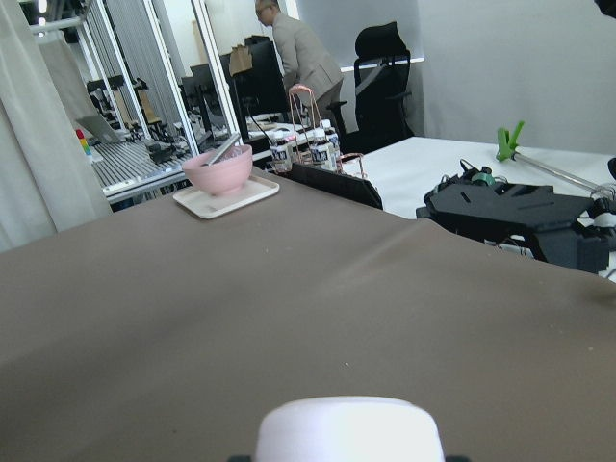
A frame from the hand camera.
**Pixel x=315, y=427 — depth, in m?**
0.129

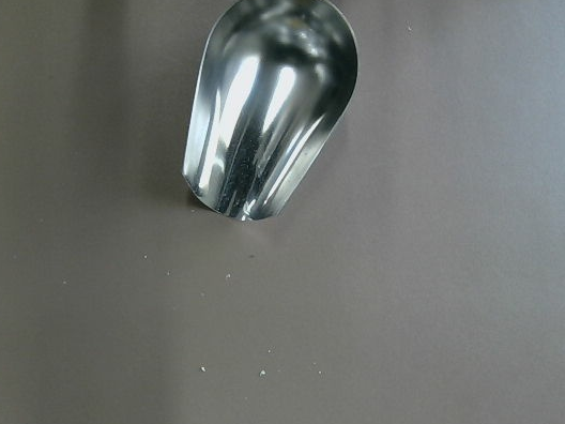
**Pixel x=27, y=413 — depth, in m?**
0.310

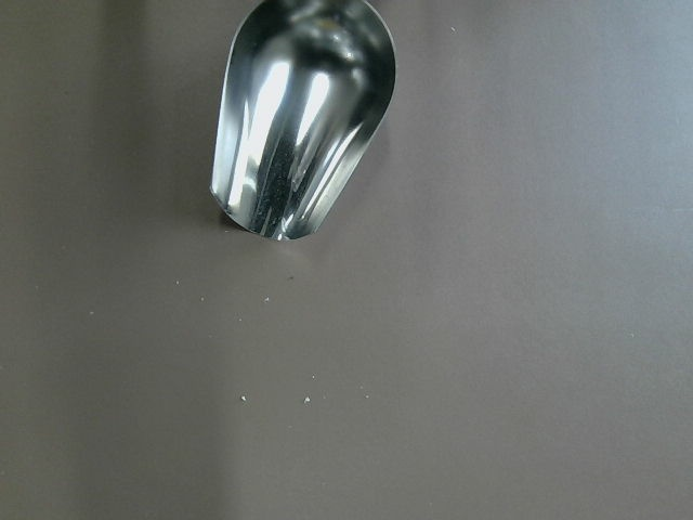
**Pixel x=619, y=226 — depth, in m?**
0.340

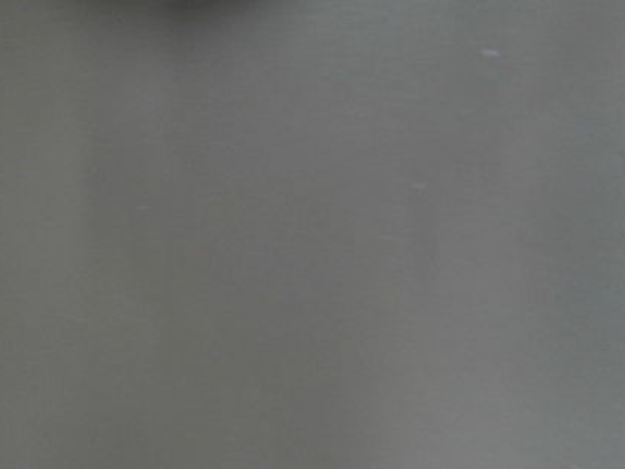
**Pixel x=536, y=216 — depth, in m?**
0.284

